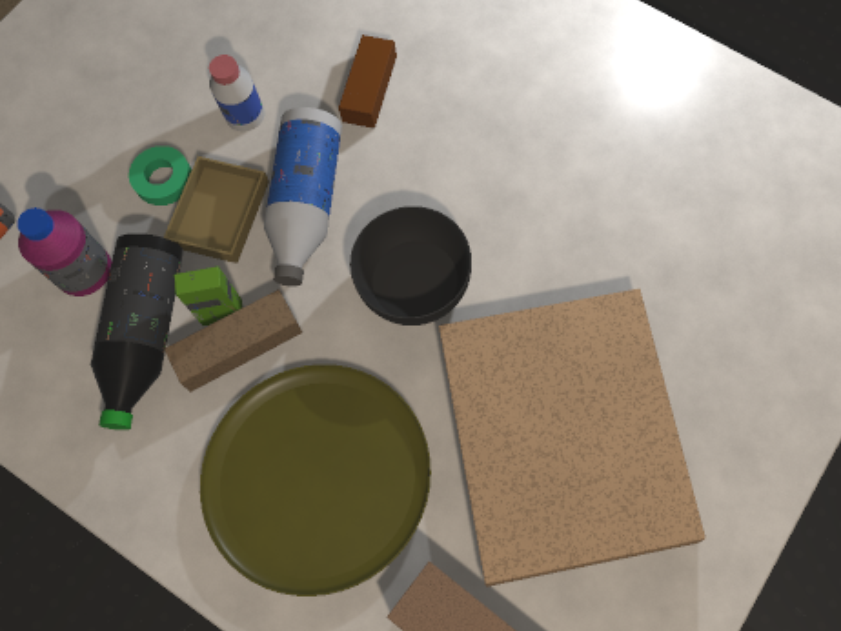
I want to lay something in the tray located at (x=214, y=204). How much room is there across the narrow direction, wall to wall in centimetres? 7
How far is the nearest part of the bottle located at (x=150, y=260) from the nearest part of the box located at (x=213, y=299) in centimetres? 2
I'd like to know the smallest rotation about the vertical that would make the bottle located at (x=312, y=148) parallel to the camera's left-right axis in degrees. 85
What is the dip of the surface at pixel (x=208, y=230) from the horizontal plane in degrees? 0
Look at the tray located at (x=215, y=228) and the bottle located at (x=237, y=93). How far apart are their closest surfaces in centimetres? 5
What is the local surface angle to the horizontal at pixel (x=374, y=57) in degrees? 0
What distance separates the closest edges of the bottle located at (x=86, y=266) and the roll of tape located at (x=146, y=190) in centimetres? 7
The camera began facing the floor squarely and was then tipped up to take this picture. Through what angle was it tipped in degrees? 19
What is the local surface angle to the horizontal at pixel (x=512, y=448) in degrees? 0
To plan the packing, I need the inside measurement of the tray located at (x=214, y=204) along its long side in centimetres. 10
